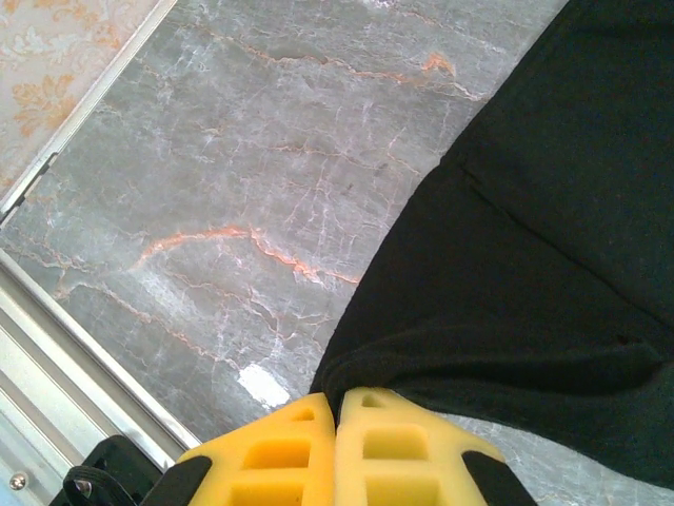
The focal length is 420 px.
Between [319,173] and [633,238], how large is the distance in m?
0.181

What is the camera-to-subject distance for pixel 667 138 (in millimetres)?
232

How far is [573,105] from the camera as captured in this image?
0.791 ft

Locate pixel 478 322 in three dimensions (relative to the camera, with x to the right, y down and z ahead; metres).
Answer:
(0.084, 0.039, 0.236)

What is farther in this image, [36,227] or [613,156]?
[36,227]

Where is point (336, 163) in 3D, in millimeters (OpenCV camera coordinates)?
(3, -55, 253)

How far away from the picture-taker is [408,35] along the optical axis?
254 millimetres

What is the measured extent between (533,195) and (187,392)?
0.780ft

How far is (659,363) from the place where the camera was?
21.6 cm

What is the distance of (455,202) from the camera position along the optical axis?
246mm

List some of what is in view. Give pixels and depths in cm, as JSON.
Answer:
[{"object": "black cloth", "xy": [548, 242], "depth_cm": 23.5}]

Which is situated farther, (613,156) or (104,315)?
(104,315)

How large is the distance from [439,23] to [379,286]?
16.4 cm

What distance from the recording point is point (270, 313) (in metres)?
0.251

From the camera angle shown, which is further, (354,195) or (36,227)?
(36,227)

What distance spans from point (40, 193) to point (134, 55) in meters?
0.115

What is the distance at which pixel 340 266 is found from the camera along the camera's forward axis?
248 millimetres

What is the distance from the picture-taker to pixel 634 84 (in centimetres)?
23.7
